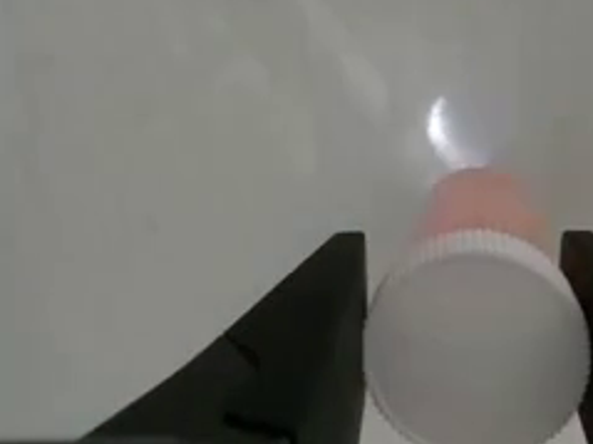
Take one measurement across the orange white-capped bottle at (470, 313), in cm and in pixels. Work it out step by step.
True size ≈ 2.4 cm
Opposite edges: (394, 271), (586, 379)
Size in the image = √((586 - 394)² + (379 - 271)²) = 220 px
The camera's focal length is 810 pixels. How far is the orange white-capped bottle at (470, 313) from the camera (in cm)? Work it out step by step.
Distance = focal length · true size / size in the image = 810 · 2.4 / 220 = 8.8 cm
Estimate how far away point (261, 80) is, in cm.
21.7
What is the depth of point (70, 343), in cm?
22.7
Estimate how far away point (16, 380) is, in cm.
23.1
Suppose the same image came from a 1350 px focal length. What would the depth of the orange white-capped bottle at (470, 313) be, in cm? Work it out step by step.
Distance = focal length · true size / size in the image = 1350 · 2.4 / 220 = 14.7 cm
